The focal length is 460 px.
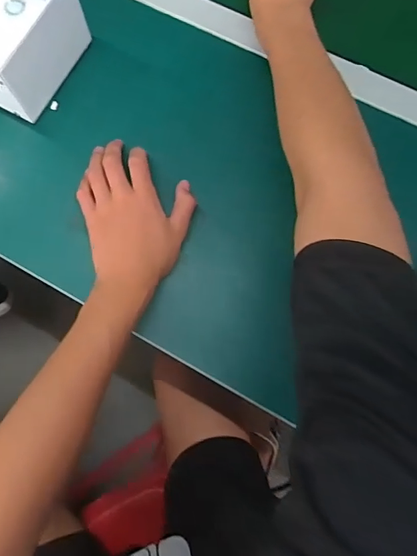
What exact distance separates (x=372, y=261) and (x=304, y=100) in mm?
162

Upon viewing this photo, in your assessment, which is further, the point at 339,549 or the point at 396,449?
the point at 396,449

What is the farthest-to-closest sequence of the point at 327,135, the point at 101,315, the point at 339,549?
the point at 101,315
the point at 327,135
the point at 339,549

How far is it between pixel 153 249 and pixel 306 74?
21.3 centimetres

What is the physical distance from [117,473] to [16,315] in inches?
20.38

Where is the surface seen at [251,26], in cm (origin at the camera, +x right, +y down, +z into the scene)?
(4.7, -28.2, 48.5)

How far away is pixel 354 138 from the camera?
0.35 metres

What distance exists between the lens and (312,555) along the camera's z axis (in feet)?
0.67

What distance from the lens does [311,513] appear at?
21.5 centimetres

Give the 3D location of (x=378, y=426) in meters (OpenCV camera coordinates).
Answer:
(0.080, 0.068, 0.232)

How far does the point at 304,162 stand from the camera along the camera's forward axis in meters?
0.37

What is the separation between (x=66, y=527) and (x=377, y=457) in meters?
0.56

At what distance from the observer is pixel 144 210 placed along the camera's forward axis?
444 mm

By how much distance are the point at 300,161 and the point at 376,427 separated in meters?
0.22

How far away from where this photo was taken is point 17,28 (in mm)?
409

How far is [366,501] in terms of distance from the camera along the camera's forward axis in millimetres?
211

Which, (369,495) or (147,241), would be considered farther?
(147,241)

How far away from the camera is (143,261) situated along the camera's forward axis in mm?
437

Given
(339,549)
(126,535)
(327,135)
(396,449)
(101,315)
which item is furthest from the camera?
(126,535)

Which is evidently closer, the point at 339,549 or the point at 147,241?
the point at 339,549

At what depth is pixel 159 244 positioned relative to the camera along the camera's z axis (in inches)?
17.52

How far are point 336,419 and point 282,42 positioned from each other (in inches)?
14.10

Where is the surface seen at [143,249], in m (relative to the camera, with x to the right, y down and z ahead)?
(-0.064, -0.031, 0.439)
